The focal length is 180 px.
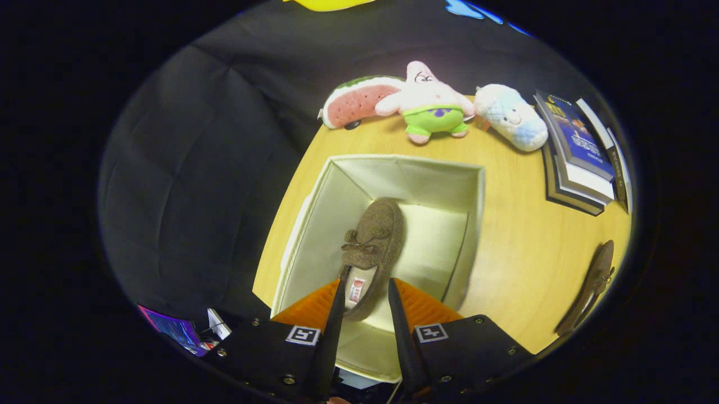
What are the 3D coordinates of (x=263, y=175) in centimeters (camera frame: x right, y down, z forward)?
(-46.1, -17.3, 73.0)

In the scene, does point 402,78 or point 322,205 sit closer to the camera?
point 322,205

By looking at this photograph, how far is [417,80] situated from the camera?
314 mm

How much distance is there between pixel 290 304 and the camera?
196mm

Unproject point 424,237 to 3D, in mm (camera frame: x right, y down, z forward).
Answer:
(98, 53, 293)

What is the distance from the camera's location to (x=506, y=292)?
0.205 metres

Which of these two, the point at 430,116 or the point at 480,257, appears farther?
the point at 430,116

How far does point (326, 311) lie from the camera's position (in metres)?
0.094

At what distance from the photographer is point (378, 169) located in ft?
0.729

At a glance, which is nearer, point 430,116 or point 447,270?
point 447,270

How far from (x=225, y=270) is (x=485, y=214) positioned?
918mm

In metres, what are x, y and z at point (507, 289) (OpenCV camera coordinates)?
(0.232, 0.151, 0.206)

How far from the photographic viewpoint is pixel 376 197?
321 millimetres

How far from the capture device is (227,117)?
0.506 metres

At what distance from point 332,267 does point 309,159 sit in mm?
401

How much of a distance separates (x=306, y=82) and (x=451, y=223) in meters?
0.781

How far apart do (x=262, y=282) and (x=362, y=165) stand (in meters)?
0.467

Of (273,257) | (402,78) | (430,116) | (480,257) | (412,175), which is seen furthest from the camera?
(273,257)

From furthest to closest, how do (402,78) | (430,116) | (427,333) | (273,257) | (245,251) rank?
1. (245,251)
2. (273,257)
3. (402,78)
4. (430,116)
5. (427,333)

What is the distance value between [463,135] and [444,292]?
35.8 centimetres

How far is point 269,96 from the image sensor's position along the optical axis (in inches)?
24.85

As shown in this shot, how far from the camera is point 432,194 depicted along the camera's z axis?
0.241 m

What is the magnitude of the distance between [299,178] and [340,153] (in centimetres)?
14.8
